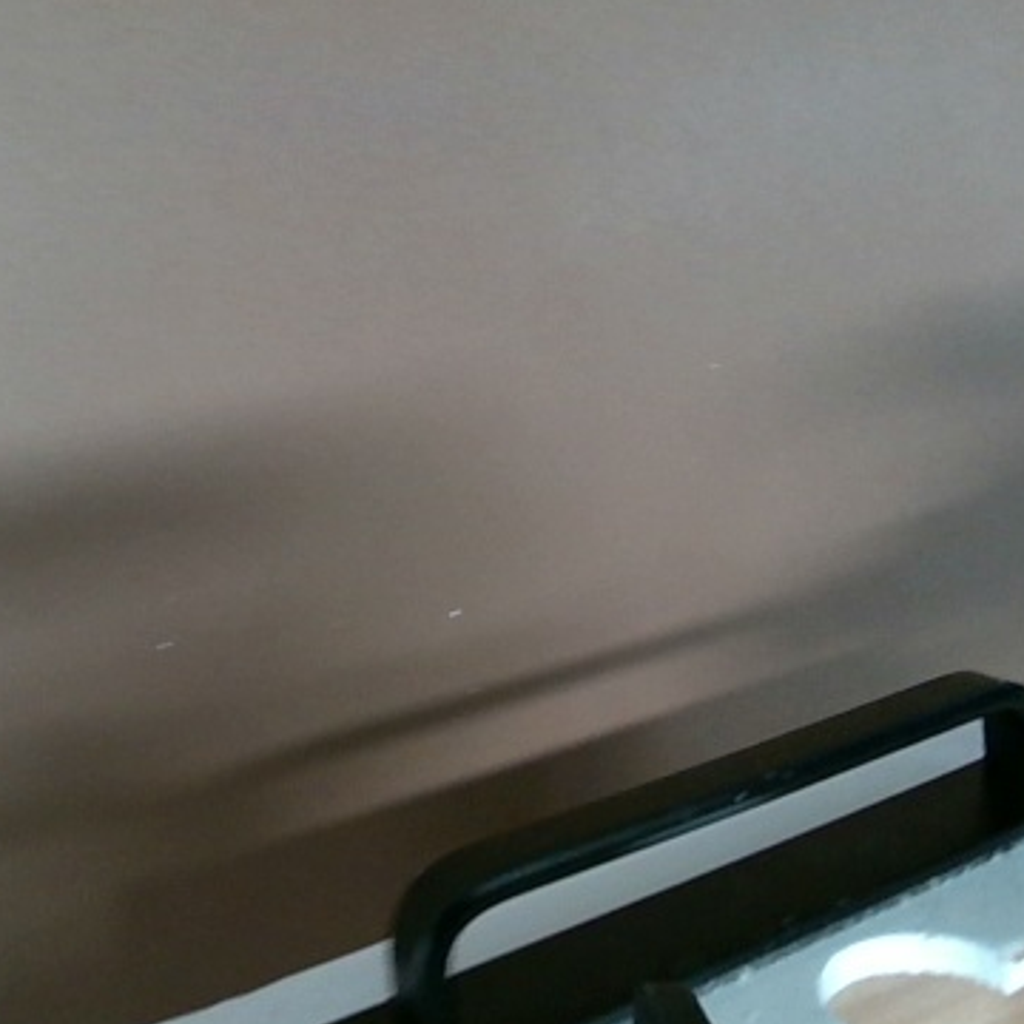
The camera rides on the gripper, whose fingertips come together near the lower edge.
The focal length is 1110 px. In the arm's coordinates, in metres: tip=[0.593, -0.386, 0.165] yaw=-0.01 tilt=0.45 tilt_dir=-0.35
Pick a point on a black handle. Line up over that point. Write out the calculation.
Black handle: at (516, 863)
Spot straight below the gripper: (94, 683)
Error right in the picture ~ 0.059 m
Error up in the picture ~ -0.007 m
Picture right, in the arm's axes = (cos(yaw), sin(yaw)) = (cos(-0.01), sin(-0.01)) = (1.000, -0.010)
Picture up, in the arm's axes = (-sin(yaw), cos(yaw)) = (0.010, 1.000)
Move = error right * picture right + error up * picture up = 0.059 * (1.000, -0.010) + (-0.007) * (0.010, 1.000) = (0.059, -0.008) m
Target = tip + move = (0.593, -0.386) + (0.059, -0.008) = (0.652, -0.394) m
Length of the move = sqrt(0.059**2 + (-0.008)**2) = 0.060 m
Already lined up (within 0.02 m)? 0.060 >= 0.02, so no
